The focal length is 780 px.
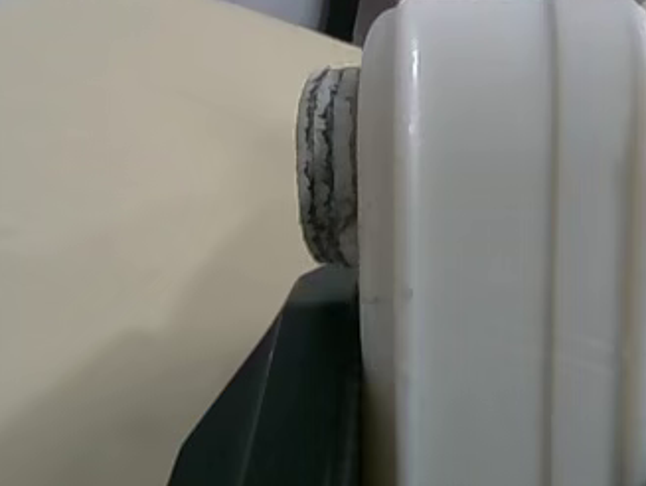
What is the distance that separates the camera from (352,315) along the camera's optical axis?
7.5cm

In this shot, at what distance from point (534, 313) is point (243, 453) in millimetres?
25

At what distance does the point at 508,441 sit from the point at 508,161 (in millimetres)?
23

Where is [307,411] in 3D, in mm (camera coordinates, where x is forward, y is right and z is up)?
(63, -1, -13)

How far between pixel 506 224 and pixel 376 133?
14 millimetres

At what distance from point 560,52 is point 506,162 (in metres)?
0.011

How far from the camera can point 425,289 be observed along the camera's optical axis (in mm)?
64

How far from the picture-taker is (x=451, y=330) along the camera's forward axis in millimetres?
63

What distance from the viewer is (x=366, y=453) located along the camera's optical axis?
0.067 metres

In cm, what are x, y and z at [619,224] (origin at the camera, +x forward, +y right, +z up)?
(6.1, 2.4, 0.2)

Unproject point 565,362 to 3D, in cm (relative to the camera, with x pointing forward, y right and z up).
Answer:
(6.2, 2.0, -1.0)

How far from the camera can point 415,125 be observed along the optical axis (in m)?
0.065

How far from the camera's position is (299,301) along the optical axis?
0.258 ft

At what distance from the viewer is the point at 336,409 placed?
0.206 ft

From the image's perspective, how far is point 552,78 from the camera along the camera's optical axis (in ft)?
0.209

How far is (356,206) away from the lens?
0.248 ft
